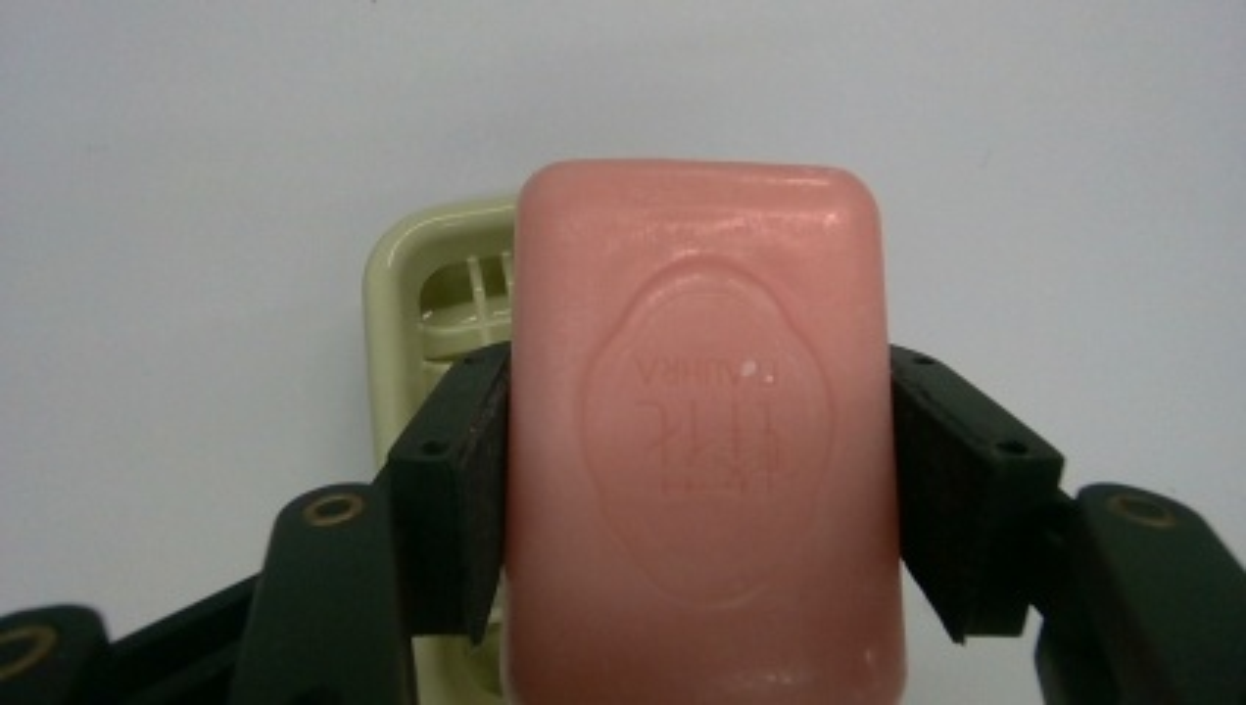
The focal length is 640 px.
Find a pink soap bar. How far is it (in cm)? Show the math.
Pixel: (703, 544)
Opposite edges: (512, 433), (888, 433)
Size in pixels = 888 − 512 = 376 px
True size ≈ 4.9 cm
Depth = focal length × true size / size in pixels = 640 × 4.9 / 376 = 8.3 cm
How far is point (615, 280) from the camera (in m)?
0.081
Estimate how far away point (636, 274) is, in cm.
8.1
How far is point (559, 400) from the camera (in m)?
0.080
